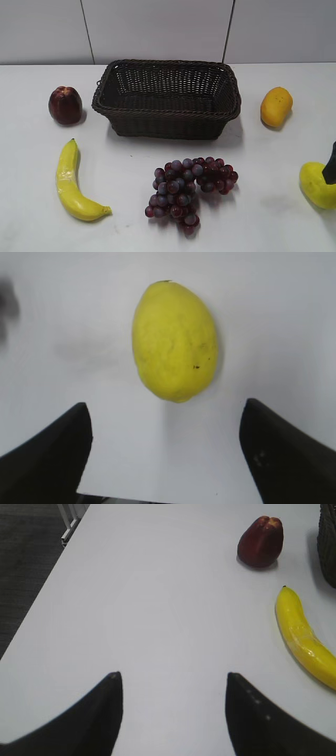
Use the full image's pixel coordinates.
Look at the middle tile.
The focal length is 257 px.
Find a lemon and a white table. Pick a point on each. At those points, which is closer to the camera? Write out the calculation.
Lemon: pixel (175, 342), depth ≈ 15.8 cm
White table: pixel (273, 315), depth ≈ 20.9 cm
Compare the depths: 15.8 < 20.9
Answer: lemon
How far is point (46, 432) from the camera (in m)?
0.093
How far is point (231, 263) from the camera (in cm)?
20.6
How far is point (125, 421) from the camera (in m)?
0.232
